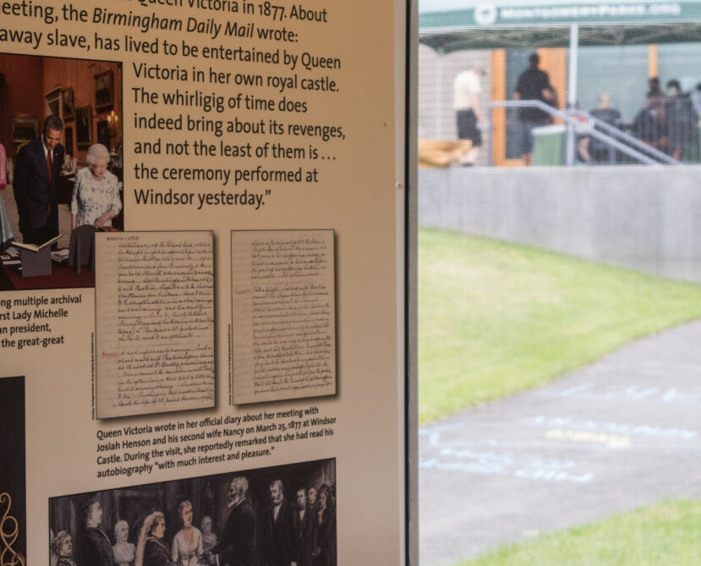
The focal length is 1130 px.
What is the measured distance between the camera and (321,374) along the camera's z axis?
162 centimetres

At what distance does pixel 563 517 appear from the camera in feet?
10.7

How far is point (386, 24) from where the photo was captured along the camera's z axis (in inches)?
66.4

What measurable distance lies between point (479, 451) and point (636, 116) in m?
1.04

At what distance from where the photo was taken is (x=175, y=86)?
151 centimetres

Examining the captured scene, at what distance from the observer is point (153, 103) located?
1.49 m

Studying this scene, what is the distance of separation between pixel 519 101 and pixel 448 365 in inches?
29.6

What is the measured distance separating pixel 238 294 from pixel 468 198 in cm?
132

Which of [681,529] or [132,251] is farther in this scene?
[681,529]

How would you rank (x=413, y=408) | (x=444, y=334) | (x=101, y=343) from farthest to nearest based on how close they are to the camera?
(x=444, y=334), (x=413, y=408), (x=101, y=343)

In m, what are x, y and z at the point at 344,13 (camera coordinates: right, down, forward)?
(-0.01, -0.39, 1.65)

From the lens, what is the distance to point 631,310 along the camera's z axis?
317 centimetres

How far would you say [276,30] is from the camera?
5.20ft

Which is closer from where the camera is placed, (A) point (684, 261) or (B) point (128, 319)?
(B) point (128, 319)

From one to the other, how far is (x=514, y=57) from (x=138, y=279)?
1.60 meters

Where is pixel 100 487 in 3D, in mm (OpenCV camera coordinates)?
(-309, 256, 1461)

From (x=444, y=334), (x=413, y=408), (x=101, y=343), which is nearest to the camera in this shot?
(x=101, y=343)

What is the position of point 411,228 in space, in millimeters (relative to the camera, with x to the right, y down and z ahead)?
(100, -89, 1827)

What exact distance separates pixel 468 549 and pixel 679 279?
98 cm

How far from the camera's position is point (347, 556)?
164 cm

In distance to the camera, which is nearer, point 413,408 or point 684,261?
point 413,408

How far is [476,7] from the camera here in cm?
275

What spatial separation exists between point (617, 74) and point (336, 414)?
67.2 inches
